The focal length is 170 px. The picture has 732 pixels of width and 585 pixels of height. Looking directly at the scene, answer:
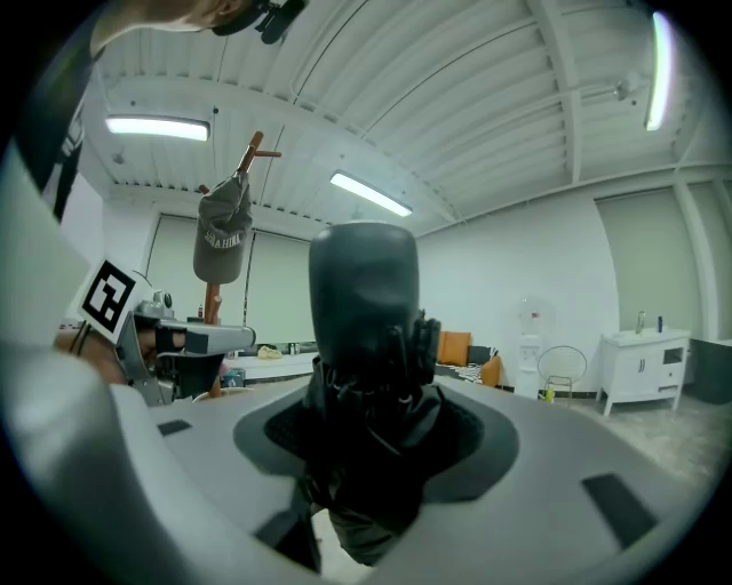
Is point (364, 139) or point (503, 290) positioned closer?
point (364, 139)

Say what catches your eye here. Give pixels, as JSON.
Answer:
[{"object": "black folded umbrella", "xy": [364, 333]}]

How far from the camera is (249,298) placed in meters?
2.575

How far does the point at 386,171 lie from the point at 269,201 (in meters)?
2.040

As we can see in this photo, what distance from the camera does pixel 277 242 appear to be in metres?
2.969

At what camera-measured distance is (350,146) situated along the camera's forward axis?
1446 mm

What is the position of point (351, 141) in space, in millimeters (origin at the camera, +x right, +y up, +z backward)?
(-214, 1500, -1413)

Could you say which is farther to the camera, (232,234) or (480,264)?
(480,264)

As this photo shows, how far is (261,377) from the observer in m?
2.296

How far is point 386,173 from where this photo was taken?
1.763m

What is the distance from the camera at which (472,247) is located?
103.04 inches

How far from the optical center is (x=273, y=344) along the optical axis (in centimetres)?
276.0

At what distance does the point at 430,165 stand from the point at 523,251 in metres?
1.757

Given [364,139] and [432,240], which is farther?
[432,240]

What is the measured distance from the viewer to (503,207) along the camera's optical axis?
2216mm

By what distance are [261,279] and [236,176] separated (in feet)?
9.647

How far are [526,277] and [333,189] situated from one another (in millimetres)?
3042

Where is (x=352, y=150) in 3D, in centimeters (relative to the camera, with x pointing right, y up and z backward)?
(-20.7, 144.1, -148.7)
